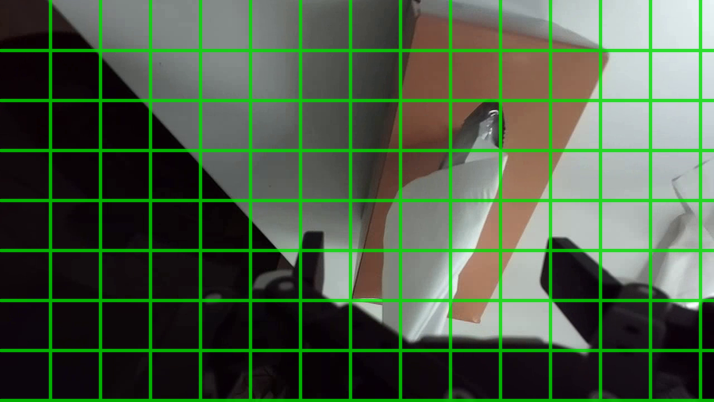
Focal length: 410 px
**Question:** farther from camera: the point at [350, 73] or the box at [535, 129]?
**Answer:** the point at [350, 73]

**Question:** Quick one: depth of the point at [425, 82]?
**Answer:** 248 mm

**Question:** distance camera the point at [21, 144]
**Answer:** 484 mm

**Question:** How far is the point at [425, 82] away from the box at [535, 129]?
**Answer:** 77 mm

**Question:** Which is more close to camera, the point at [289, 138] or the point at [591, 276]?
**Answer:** the point at [591, 276]

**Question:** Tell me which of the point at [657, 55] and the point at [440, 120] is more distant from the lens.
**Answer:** the point at [657, 55]

